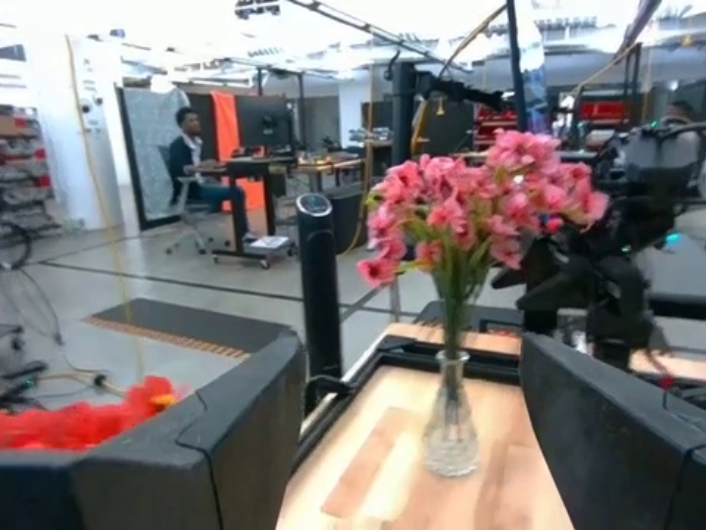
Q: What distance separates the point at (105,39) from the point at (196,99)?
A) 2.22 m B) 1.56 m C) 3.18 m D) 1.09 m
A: D)
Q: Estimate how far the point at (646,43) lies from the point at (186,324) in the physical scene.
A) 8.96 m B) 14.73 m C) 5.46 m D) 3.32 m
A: C)
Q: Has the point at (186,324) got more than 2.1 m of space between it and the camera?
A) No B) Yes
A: B)
